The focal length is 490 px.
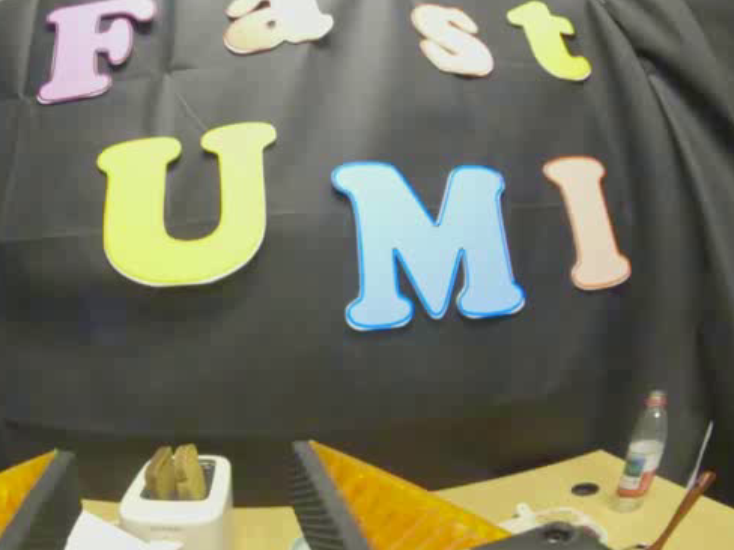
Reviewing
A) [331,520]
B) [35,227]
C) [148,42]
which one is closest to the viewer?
[331,520]

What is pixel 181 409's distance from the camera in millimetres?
847

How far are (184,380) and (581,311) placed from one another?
2.681 ft

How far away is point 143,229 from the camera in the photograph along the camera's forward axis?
2.794 ft

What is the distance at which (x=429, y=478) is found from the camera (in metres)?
0.890

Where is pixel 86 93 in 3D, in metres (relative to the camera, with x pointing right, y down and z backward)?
(-0.603, -0.475, -0.874)

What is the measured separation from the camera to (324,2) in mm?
987

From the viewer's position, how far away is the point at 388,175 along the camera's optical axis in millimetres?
949

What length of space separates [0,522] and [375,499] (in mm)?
100

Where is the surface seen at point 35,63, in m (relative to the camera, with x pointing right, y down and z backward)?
(-0.754, -0.596, -0.846)

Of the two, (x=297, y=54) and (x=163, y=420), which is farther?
(x=297, y=54)

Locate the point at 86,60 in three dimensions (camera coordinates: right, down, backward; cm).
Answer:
(-61.9, -58.7, -88.3)

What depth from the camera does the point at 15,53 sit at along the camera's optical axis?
2.760 feet

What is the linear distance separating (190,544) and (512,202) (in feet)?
2.891

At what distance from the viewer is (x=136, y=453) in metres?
0.824

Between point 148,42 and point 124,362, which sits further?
point 148,42

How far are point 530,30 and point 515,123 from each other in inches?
13.72

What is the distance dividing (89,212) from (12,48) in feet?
1.990

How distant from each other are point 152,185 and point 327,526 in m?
0.902

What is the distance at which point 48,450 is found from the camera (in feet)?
2.525

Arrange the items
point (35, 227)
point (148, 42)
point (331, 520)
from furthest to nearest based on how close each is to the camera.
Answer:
point (148, 42) > point (35, 227) > point (331, 520)

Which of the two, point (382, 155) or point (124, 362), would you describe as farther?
point (382, 155)

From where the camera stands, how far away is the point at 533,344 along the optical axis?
92.3 centimetres
